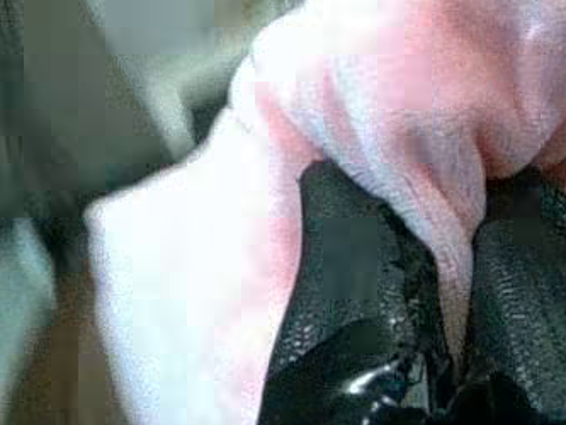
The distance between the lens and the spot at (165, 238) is 14 centimeters.
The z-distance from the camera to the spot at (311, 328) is 7 centimeters.
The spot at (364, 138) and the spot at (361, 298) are 2 centimeters apart.
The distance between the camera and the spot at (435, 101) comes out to 7 centimeters.
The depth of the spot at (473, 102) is 7 centimeters.
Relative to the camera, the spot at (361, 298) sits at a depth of 7 centimeters.
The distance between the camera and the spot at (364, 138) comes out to 8 centimeters.
